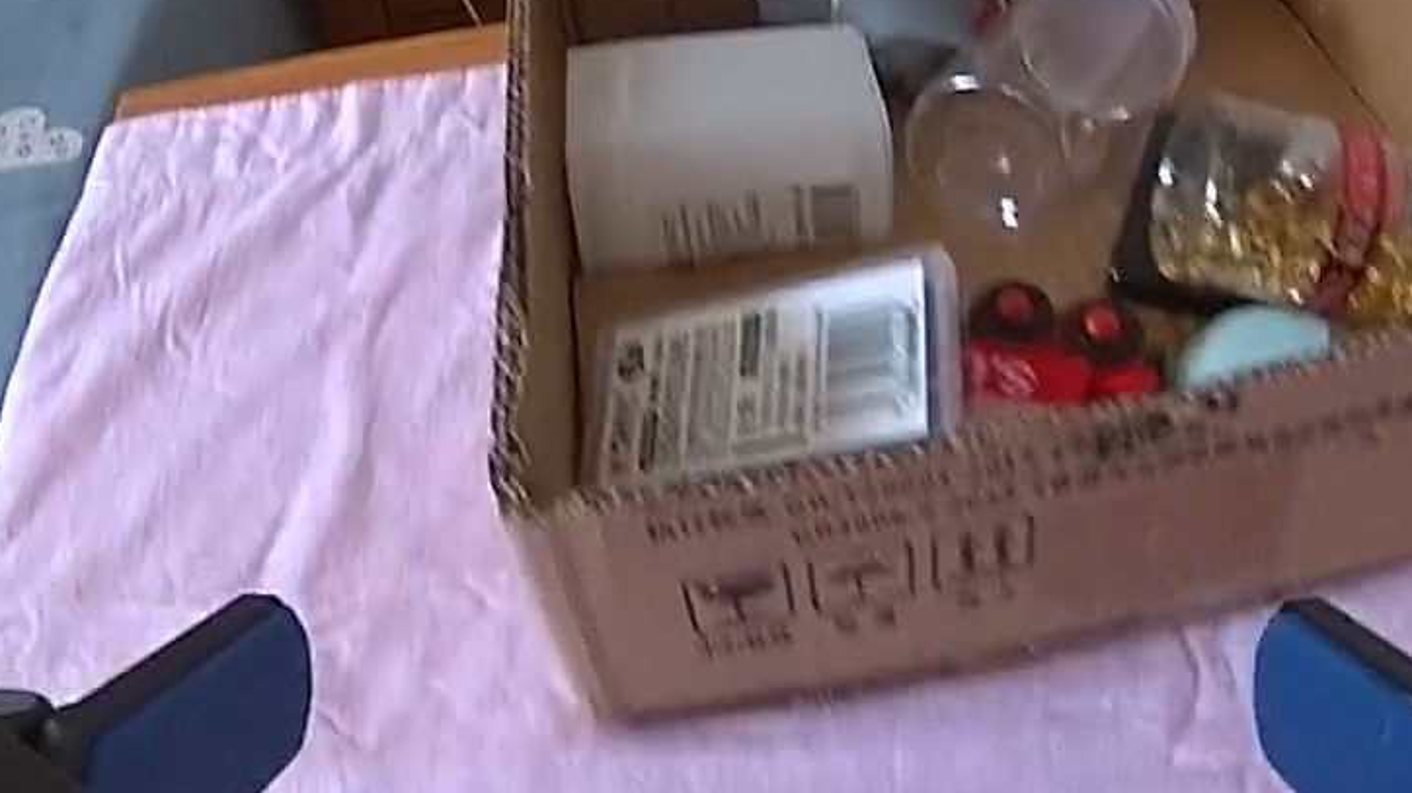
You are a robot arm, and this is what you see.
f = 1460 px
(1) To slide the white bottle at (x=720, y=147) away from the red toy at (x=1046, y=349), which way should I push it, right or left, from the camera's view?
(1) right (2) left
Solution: (2)
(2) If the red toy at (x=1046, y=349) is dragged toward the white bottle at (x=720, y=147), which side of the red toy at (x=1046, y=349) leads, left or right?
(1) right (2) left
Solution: (2)
